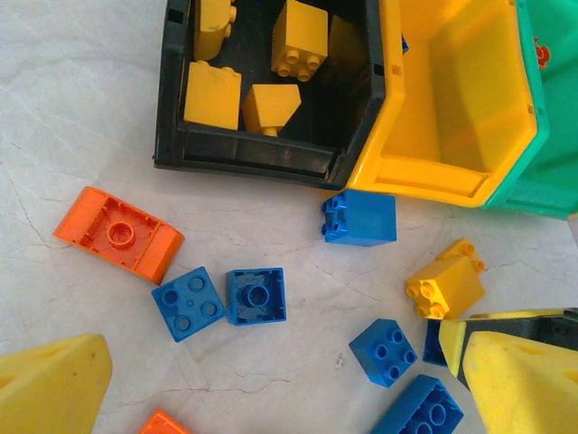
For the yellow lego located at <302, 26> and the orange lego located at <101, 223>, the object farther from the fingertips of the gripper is the yellow lego.
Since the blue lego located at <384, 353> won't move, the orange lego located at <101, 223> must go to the right in the image to meet it.
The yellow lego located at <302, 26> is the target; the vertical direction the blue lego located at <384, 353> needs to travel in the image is up.
